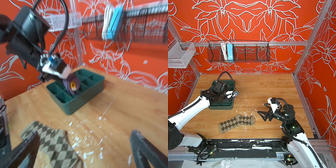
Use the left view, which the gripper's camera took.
Centering the tool tip on the dark green tray at (x=85, y=100) calls for a sideways translation of 0.2 centimetres right.
Along the gripper's pointing direction, the dark green tray at (x=85, y=100) lies ahead of the fingertips by 34.5 centimetres.
